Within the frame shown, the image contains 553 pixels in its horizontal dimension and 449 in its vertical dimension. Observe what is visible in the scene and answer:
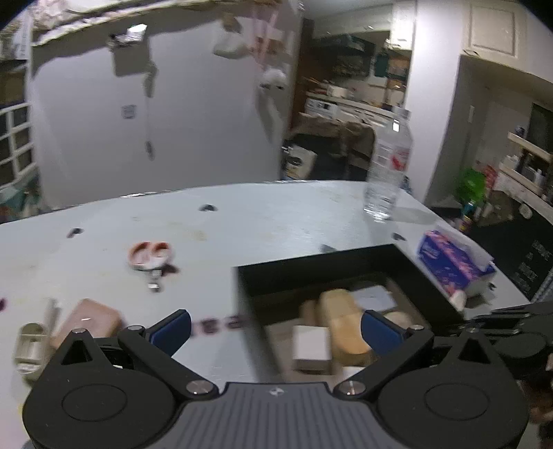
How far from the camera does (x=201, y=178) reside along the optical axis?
41.76 inches

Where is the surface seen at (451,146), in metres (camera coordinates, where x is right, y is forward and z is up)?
(1.165, 1.313, 0.702)

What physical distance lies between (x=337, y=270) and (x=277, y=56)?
3.194 feet

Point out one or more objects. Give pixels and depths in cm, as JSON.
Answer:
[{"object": "brown block", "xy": [88, 319], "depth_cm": 21.6}]

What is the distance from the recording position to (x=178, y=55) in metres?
0.708

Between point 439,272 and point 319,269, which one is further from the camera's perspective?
point 439,272

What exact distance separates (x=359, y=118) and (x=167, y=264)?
2.264 m

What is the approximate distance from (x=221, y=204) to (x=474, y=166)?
6.511 ft

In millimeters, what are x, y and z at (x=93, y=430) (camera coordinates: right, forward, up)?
(-40, 36, -40)

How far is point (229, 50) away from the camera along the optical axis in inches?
29.82

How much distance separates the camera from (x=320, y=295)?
0.942 feet

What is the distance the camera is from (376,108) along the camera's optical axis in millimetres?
1793

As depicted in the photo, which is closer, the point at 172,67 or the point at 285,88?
the point at 172,67

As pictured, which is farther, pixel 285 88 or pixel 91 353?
pixel 285 88

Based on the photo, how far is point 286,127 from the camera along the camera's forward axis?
41.67 inches

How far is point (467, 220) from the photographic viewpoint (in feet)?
4.214

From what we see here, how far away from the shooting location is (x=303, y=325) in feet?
0.797

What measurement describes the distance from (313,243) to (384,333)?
0.958ft
